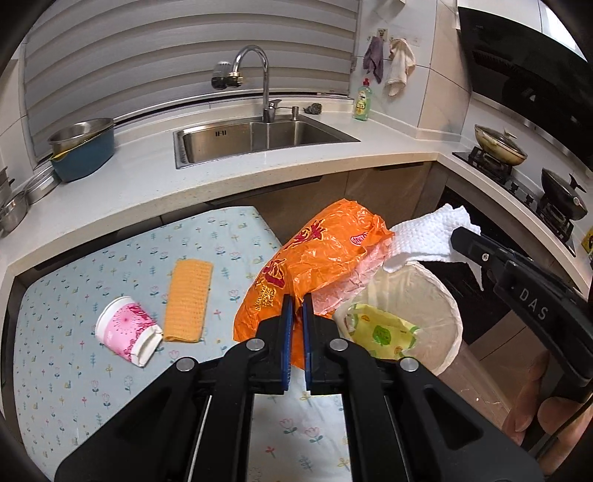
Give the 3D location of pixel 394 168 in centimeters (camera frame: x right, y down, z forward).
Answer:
(33.4, -25.0, 70.8)

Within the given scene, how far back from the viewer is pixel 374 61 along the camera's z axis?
2.650ft

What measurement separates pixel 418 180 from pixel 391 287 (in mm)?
633

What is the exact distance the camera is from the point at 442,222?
0.514ft

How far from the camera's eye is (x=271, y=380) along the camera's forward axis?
0.063 m

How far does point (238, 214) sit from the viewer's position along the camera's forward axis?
0.466 m

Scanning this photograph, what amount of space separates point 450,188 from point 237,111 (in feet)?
3.223

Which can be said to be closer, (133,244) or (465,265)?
(133,244)

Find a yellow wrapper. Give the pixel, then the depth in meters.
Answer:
(381, 329), 0.393 meters

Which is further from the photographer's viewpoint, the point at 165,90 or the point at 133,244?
the point at 165,90

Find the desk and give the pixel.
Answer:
[74,352]

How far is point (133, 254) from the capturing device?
1.183ft

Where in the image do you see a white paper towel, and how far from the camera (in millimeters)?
[426,237], 156 millimeters

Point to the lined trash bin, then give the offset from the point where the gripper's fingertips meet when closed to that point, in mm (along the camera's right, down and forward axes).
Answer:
(450, 296), offset (291, 72, 225)

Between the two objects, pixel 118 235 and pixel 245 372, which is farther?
pixel 118 235

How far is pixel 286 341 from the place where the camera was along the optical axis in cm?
8.0

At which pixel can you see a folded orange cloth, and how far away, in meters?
(186, 300), 0.284 meters

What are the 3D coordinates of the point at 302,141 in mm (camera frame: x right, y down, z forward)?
(22, -430, 930)

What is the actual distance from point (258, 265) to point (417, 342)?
0.321 m

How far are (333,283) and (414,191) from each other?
95.9 centimetres

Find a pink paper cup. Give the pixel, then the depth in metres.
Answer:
[123, 329], 0.221 metres

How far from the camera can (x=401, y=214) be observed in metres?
0.969

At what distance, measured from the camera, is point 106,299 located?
11.04 inches
